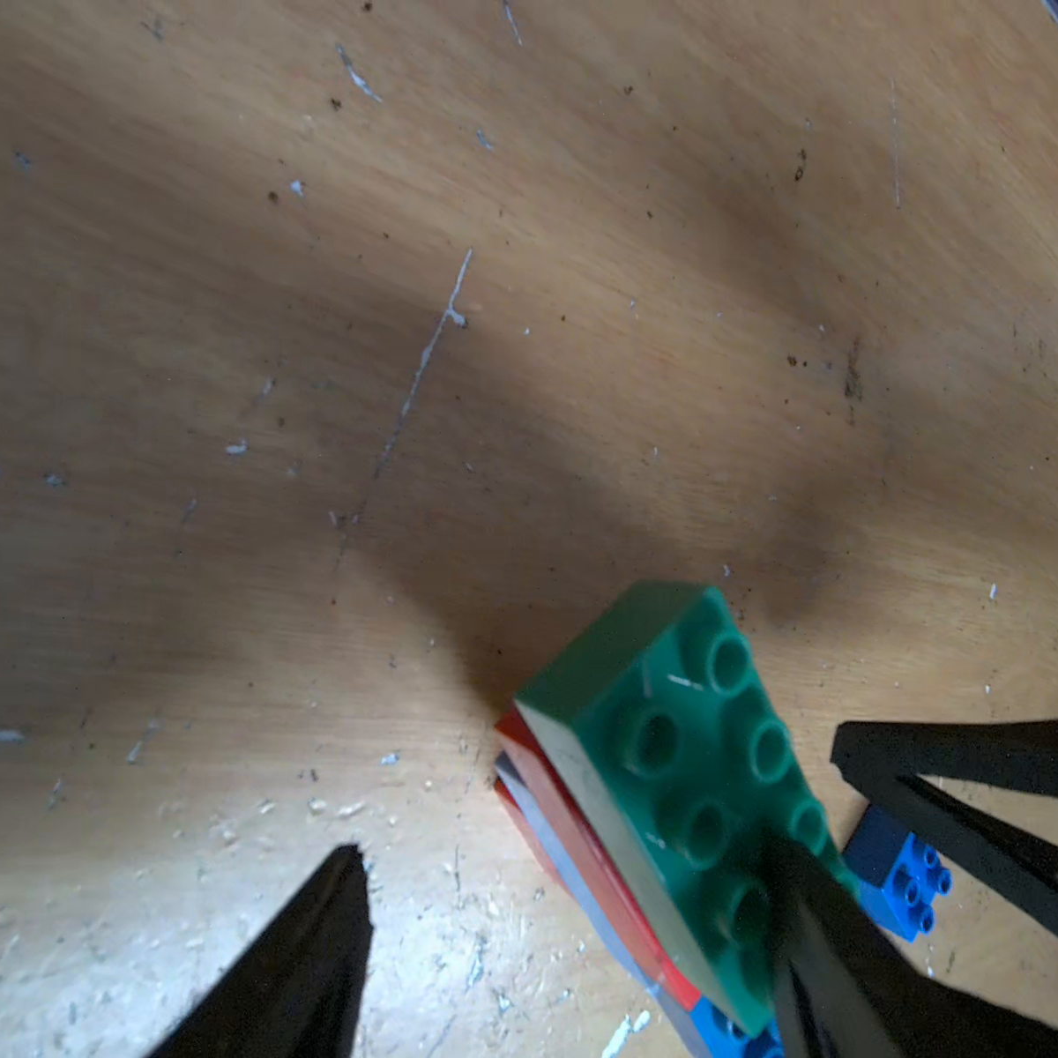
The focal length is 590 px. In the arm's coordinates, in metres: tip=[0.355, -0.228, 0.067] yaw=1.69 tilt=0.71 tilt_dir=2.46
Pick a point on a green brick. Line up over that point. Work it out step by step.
Green brick: pixel (652, 721)
Going straight down, the gripper lands at: (422, 755)
Gap right in the image ≈ 0.007 m
Gap up in the image ≈ 0.025 m
Image right, in the arm's axes = (cos(yaw), sin(yaw)) = (cos(1.69), sin(1.69)) = (-0.119, 0.993)
Image up, in the arm's axes = (-sin(yaw), cos(yaw)) = (-0.993, -0.119)
Move = gap right * image right + gap up * image up = 0.007 * (-0.119, 0.993) + 0.025 * (-0.993, -0.119) = (-0.026, 0.004) m
Goal = tip + move = (0.355, -0.228) + (-0.026, 0.004) = (0.329, -0.224) m
Length of the move = sqrt((-0.026)^2 + 0.004^2) = 0.026 m
Lined up before moving (within 0.02 m)? 0.026 >= 0.02, so no
